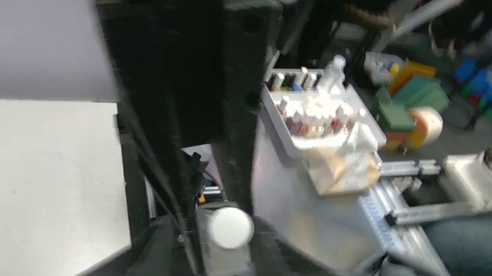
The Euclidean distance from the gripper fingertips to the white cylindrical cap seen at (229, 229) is 1.7 centimeters.
